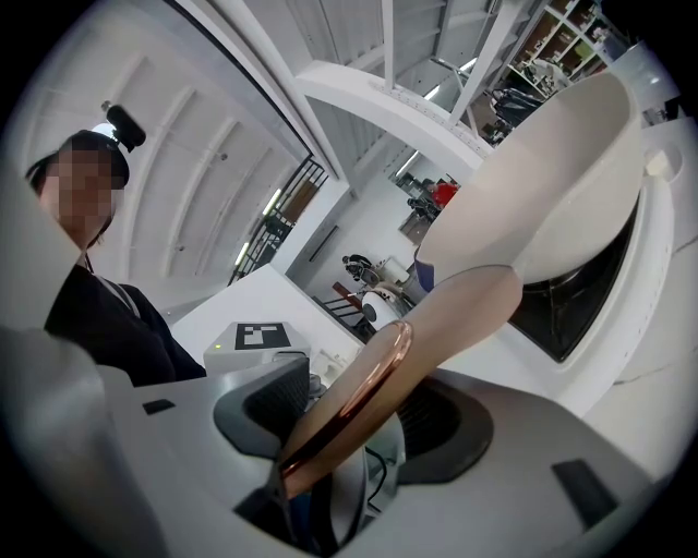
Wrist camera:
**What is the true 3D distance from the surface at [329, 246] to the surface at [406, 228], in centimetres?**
208.1 centimetres.

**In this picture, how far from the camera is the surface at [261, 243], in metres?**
3.934 metres.

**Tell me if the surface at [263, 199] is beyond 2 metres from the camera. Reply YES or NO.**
YES.

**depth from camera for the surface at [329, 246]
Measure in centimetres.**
437.6 centimetres.

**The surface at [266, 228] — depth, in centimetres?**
373.3 centimetres.

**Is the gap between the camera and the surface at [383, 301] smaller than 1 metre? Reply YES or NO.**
NO.

